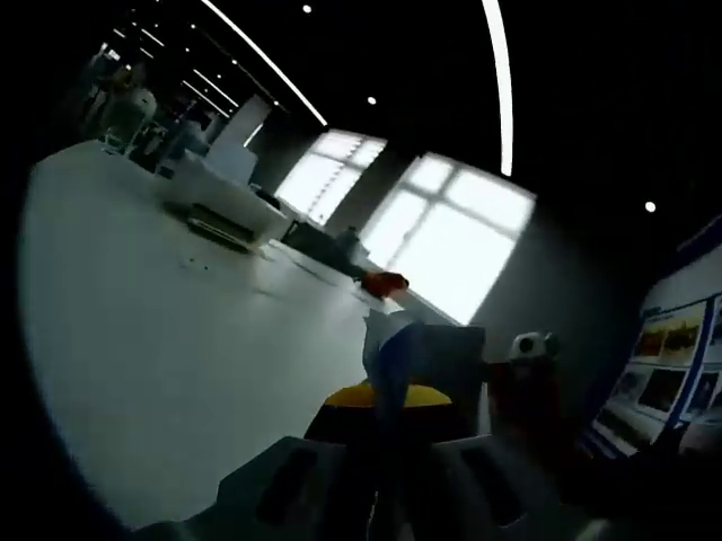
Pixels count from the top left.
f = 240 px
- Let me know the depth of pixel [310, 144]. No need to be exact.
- 417 centimetres
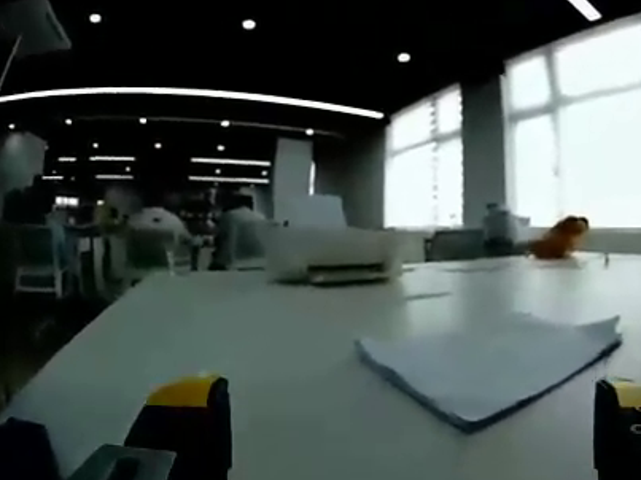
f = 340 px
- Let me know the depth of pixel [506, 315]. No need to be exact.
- 50 centimetres
